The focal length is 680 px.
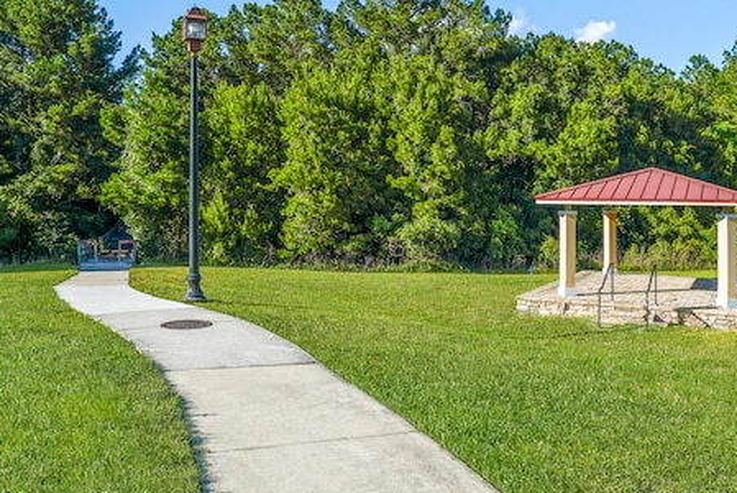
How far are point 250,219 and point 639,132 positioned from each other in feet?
45.8

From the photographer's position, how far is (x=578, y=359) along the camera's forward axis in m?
7.17

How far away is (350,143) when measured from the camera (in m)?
21.5

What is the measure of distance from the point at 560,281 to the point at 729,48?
31556 mm

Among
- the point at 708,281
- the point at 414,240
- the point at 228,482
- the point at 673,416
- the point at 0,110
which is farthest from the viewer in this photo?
the point at 0,110

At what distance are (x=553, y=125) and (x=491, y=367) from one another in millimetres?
17887

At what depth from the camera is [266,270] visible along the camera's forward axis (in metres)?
17.6

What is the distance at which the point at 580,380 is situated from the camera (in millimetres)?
6125

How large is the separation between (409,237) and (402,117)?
3928 millimetres

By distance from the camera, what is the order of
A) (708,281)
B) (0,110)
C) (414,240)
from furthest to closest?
(0,110) > (414,240) > (708,281)

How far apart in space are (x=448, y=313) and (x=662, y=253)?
14.0m

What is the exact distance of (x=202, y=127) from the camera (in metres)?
22.3

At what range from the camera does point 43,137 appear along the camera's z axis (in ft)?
78.3

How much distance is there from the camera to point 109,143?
82.6 feet

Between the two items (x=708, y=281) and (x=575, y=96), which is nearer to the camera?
(x=708, y=281)

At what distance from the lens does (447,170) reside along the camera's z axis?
20770 mm

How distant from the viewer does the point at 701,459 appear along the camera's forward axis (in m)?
4.15

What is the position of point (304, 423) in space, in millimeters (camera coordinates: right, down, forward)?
(-446, 1239, 4844)

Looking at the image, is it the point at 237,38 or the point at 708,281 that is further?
the point at 237,38

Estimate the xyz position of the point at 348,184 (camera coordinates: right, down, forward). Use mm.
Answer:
(-611, -1962, 21411)

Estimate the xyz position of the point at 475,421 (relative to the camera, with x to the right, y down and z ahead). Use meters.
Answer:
(0.77, 1.25, 4.86)

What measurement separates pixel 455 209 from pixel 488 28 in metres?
7.55

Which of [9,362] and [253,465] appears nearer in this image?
[253,465]
